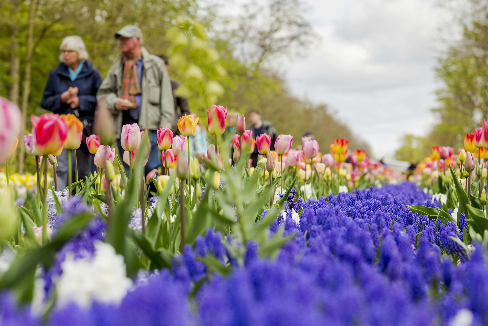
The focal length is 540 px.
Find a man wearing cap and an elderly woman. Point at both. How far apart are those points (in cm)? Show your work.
Man wearing cap: at (139, 91), depth ≈ 433.3 cm
Elderly woman: at (73, 99), depth ≈ 426.9 cm
Difference in the image plane ≈ 52.0 cm
Depth difference = 433.3 − 426.9 = 6.4 cm
Distance = √(difference in the image plane² + depth difference²) = √(52.0² + 6.4²) = 52.4 cm
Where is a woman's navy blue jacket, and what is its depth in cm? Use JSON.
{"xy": [64, 82], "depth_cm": 452.9}
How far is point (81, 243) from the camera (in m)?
2.038
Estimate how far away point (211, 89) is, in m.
2.360
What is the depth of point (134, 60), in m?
4.322
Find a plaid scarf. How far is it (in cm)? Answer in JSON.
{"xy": [130, 80], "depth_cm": 433.0}
